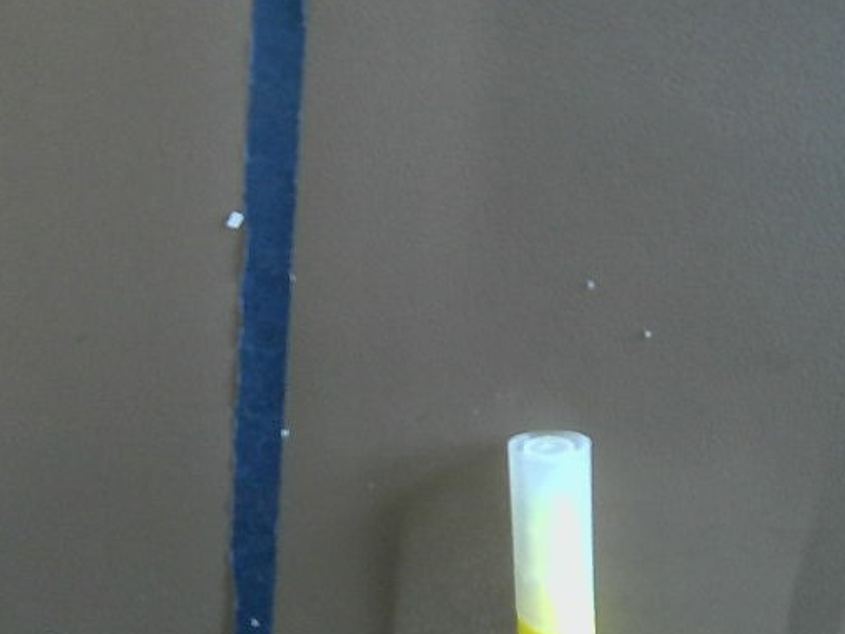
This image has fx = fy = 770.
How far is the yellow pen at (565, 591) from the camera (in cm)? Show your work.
Real size ≈ 1.5 cm
Edge pixels: (516, 594), (592, 590)
Size in pixels = √((592 - 516)² + (594 - 590)²) = 76 px
Depth = focal length × real size / size in pixels = 770 × 1.5 / 76 = 15.2 cm
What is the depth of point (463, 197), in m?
0.145
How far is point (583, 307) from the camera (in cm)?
14.8
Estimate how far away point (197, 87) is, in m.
0.143
